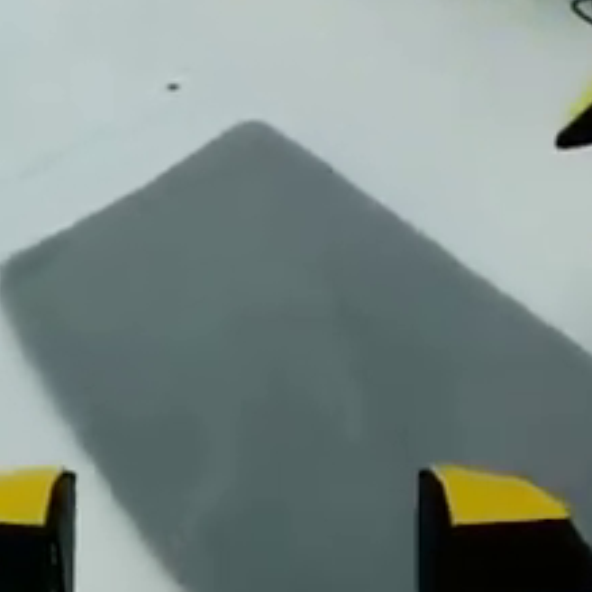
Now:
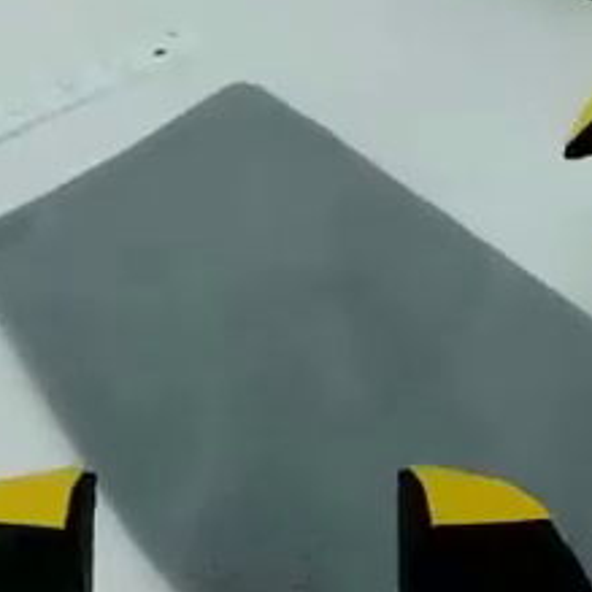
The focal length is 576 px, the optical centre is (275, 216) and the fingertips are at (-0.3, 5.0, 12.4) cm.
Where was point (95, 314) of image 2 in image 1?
[113, 344]
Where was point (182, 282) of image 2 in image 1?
[195, 313]
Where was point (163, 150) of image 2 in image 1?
[178, 185]
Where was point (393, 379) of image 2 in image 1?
[392, 401]
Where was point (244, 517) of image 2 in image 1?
[251, 528]
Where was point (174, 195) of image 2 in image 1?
[188, 231]
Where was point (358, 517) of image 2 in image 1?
[362, 525]
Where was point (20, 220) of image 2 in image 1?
[41, 253]
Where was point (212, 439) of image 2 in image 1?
[221, 457]
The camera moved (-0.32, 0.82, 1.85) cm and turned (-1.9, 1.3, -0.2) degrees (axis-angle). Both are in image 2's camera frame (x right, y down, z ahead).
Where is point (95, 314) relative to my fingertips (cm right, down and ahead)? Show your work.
Match in image 1: (113, 344)
Lens distortion: too large to triangulate
Depth by eye: about 24.4 cm
Right of the camera: about -8.0 cm
Down from the camera: about 4.3 cm
From the fingertips = (right, down, depth) - fingertips = (-8.0, 4.3, 24.4) - (-0.3, 5.0, 12.4) = (-7.7, -0.7, 12.0) cm
Between the fingers? no
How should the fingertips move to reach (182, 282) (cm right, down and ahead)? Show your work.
Match in image 1: (195, 313)
Lens distortion: too large to triangulate
Depth by eye: about 25.7 cm
Right of the camera = (x - centre x) * depth / focal length = (182 - 275) * 25.7 / 576 = -4.1 cm
Down from the camera = (y - centre y) * depth / focal length = (282 - 216) * 25.7 / 576 = 2.9 cm
From the fingertips = (right, down, depth) - fingertips = (-4.1, 2.9, 25.7) - (-0.3, 5.0, 12.4) = (-3.8, -2.1, 13.3) cm
Between the fingers? no
